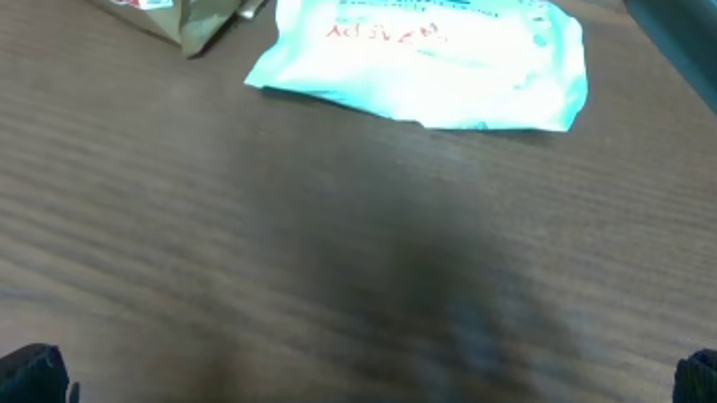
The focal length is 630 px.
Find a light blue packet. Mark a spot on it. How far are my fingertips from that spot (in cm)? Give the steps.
Where the fingertips would meet: at (364, 383), depth ≈ 9.5 cm
Light blue packet: at (440, 54), depth ≈ 23.4 cm
Forward = object depth − fingertip depth = 23.4 − 9.5 = 13.9 cm
Right of the fingertips ≈ 2.7 cm
Down from the fingertips ≈ -7.4 cm
Straight-line distance = √(forward² + right² + down²) = √(13.9² + 2.7² + (-7.4)²) = 16.0 cm
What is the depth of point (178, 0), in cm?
23.1
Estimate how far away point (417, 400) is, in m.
0.191
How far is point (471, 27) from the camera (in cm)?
23.7
